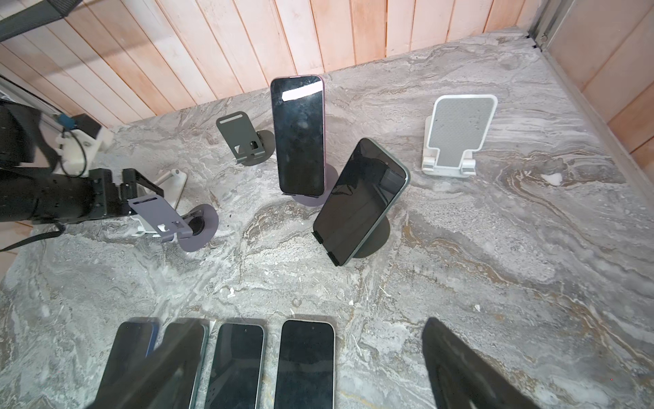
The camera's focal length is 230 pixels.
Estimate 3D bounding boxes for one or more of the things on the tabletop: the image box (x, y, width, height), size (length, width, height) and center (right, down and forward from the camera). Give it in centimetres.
1. white phone stand: [421, 94, 76, 84], [7.0, 5.1, 9.6], [16.8, -7.8, 31.7] cm

